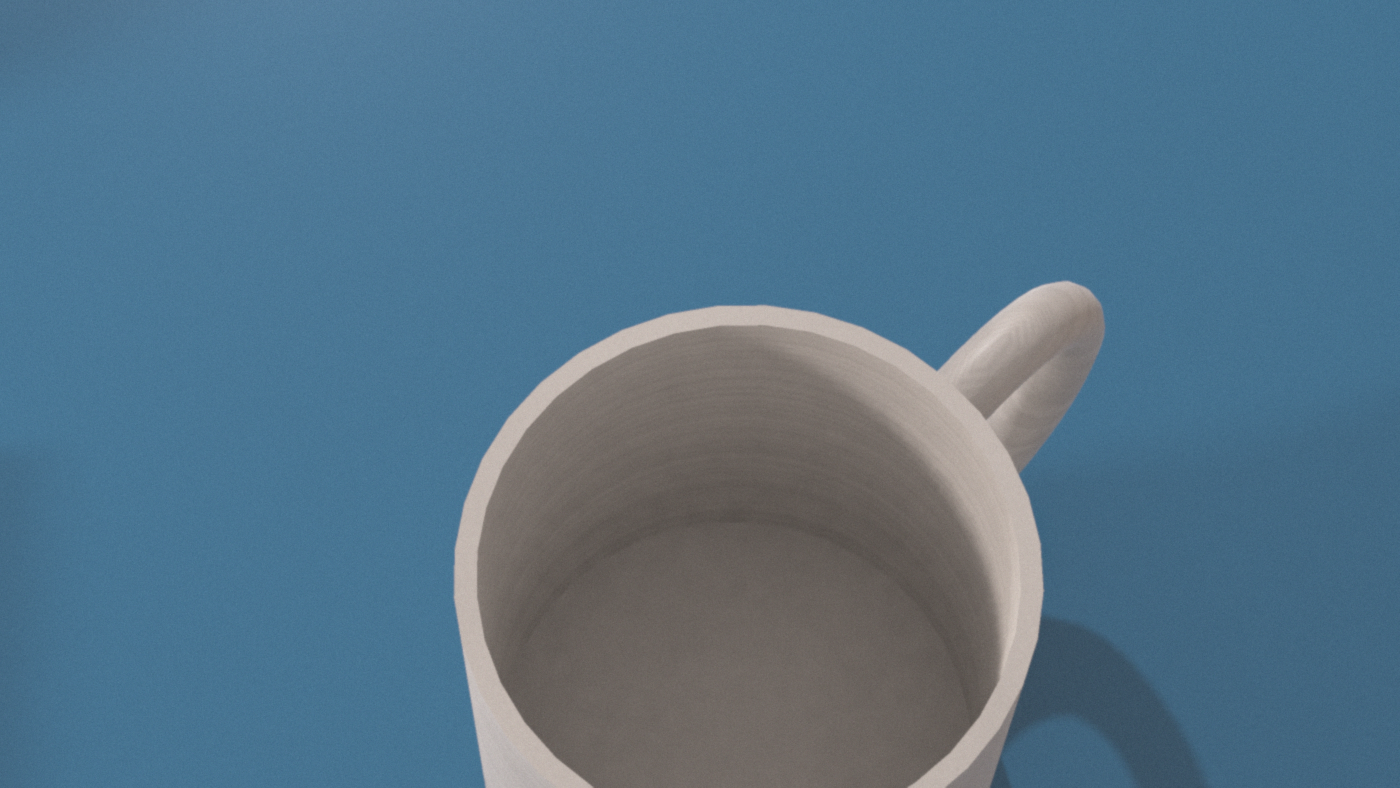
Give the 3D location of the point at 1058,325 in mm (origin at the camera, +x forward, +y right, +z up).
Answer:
(450, 51, 10)

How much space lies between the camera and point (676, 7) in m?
0.546

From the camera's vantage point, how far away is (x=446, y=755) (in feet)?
1.609

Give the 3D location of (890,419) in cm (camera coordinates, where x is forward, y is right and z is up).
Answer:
(44.9, 2.7, -0.4)

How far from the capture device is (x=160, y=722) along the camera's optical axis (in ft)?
1.615

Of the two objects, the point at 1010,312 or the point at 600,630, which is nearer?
the point at 1010,312

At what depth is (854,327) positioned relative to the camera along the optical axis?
1.431 feet

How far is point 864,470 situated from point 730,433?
0.068 ft

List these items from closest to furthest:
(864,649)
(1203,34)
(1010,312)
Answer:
(1010,312), (864,649), (1203,34)

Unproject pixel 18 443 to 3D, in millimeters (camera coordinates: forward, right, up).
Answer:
(511, -110, -8)

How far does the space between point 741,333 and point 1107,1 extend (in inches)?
5.53

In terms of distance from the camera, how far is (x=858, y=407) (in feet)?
1.482

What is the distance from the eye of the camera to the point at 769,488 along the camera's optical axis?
48.9 cm

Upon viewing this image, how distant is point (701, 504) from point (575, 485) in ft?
0.118

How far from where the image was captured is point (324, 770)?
1.605 ft

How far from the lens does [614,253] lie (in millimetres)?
527

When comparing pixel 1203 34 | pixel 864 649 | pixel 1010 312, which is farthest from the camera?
pixel 1203 34

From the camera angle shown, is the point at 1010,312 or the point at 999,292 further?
the point at 999,292

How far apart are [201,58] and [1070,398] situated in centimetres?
16.5

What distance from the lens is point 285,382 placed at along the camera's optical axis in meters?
0.516

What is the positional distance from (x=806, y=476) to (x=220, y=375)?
10.2cm
